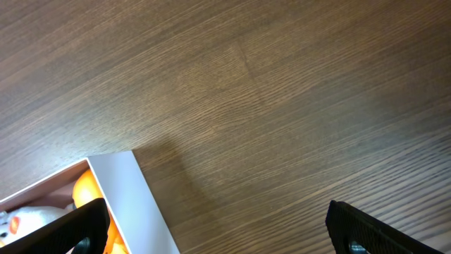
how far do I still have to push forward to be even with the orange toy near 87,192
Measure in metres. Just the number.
0.127
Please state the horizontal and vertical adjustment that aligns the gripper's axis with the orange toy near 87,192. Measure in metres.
left by 0.153, down by 0.102
